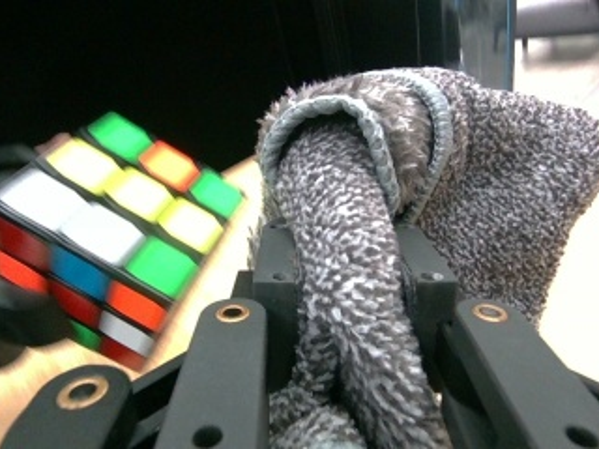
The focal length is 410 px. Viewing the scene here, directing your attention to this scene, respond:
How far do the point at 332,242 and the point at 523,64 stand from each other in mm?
3333

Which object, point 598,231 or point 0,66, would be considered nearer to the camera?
point 598,231

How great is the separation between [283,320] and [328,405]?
0.018m

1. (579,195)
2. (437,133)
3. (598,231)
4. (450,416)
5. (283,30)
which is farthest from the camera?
(283,30)

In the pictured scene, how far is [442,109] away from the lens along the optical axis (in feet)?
0.309

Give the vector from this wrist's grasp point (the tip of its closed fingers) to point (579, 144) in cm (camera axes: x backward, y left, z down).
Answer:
(-1.2, -7.6, -3.1)

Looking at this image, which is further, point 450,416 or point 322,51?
point 322,51

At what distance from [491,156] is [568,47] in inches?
142.30

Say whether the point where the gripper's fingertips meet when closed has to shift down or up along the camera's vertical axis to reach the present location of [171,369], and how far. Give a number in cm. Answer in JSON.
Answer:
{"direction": "down", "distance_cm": 2.0}

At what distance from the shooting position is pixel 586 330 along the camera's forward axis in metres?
0.247

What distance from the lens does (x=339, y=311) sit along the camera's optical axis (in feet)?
0.245

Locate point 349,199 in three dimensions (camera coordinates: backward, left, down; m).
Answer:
(-0.085, -0.010, -0.005)

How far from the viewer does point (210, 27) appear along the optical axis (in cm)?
116.3

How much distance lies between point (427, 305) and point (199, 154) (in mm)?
1237

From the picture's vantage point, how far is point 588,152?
124 millimetres

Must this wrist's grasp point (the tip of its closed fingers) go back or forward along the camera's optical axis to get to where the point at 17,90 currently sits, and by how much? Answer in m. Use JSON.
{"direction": "forward", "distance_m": 0.837}

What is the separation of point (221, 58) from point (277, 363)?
1265 millimetres

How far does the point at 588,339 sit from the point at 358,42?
51.11 inches

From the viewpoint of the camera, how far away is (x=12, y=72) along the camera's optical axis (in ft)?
3.060

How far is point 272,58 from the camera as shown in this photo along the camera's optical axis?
4.306 feet

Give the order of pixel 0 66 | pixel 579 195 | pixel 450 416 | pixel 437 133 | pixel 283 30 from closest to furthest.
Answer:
1. pixel 450 416
2. pixel 437 133
3. pixel 579 195
4. pixel 0 66
5. pixel 283 30

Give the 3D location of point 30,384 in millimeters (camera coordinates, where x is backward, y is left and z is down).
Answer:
(-328, 216, 129)

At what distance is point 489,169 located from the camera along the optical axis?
118 mm

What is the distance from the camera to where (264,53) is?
129.2 centimetres

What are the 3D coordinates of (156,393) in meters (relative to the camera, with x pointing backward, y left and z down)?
(-0.071, 0.025, 0.030)

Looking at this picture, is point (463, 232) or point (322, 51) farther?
point (322, 51)

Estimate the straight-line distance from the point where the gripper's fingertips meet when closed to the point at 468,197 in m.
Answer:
0.041
